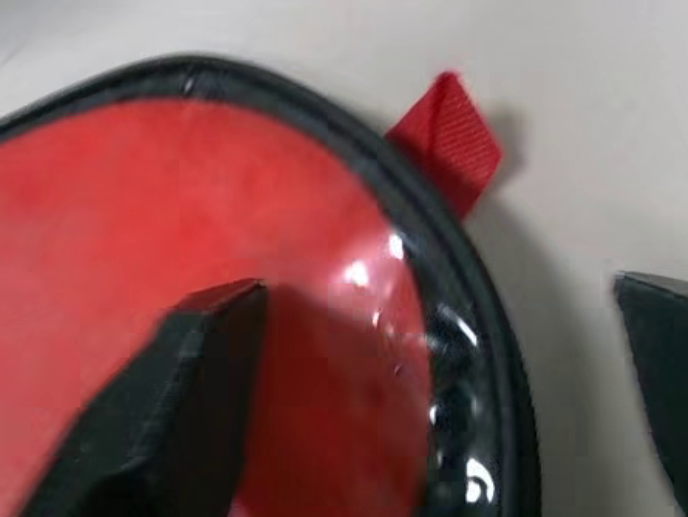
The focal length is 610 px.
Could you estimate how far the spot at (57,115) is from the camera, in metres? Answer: Roughly 0.149 metres from the viewpoint.
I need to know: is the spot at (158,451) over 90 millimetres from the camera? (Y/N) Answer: N.
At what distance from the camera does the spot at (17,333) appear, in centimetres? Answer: Estimated at 12.2 centimetres.
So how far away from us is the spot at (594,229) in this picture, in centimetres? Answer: Close to 12.1 centimetres.
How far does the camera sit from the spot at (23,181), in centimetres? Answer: Roughly 14.1 centimetres.
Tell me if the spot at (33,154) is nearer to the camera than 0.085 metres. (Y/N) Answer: N.
